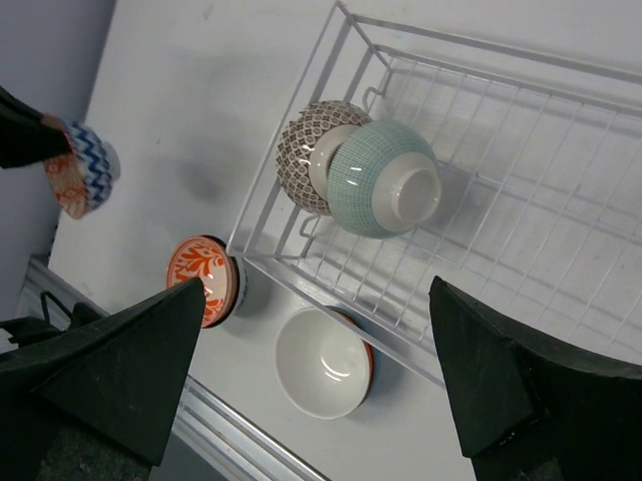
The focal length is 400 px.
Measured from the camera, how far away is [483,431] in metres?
0.10

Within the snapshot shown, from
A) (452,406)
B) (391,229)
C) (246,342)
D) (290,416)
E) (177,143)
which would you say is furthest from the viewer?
(177,143)

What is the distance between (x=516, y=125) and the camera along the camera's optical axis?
39.4cm

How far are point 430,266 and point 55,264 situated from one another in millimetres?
735

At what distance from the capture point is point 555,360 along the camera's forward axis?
73 mm

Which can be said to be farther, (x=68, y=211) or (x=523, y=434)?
(x=68, y=211)

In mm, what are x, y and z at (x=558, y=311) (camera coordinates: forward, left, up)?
(368, -216, -68)

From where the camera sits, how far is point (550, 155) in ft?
1.24

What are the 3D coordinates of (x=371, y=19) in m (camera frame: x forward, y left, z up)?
(0.366, -0.040, 0.205)

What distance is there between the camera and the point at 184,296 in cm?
13.1

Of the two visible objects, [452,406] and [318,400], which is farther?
[318,400]

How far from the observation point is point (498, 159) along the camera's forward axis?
0.40 metres

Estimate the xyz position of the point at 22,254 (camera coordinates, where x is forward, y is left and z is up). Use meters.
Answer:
(0.788, 0.618, -0.031)

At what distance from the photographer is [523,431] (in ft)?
0.25

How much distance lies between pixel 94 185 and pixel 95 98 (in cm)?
42.4

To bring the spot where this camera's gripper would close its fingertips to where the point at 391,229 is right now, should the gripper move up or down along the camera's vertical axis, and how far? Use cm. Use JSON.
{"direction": "up", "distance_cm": 2.6}

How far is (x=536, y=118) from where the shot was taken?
383 mm

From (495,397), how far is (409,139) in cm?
27.1

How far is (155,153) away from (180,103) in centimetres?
9.2

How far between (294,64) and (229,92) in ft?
0.38

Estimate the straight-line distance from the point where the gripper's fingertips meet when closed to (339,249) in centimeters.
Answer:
33.0

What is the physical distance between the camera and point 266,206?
0.41 m

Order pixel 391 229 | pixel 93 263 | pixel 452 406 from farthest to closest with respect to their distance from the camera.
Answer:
pixel 93 263 > pixel 391 229 > pixel 452 406

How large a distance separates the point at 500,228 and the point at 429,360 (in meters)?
0.16

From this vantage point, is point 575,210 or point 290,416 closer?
point 575,210

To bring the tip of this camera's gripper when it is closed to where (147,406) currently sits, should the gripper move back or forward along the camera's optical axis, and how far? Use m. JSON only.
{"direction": "back", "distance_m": 0.044}

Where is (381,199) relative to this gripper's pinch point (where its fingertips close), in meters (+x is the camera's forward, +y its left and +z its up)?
(0.173, -0.049, 0.050)
